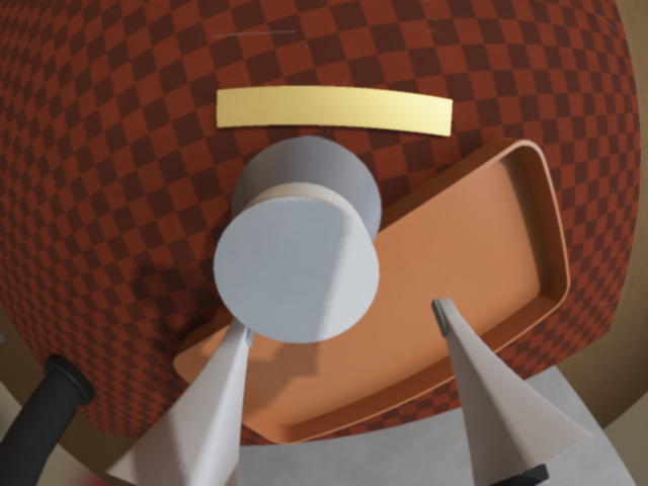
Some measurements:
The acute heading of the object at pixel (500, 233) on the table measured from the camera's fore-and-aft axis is 57 deg.
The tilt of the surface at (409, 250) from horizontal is 0 deg.
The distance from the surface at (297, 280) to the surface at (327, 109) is 5.3 inches.
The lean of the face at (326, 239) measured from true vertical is 90 deg.
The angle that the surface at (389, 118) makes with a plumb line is 90 deg.
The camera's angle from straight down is 22 deg.
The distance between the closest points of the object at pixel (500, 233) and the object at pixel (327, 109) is 0.8 inches.
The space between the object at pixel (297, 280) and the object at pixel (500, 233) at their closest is 0.9 inches.
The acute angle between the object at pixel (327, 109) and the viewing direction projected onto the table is 86 deg.
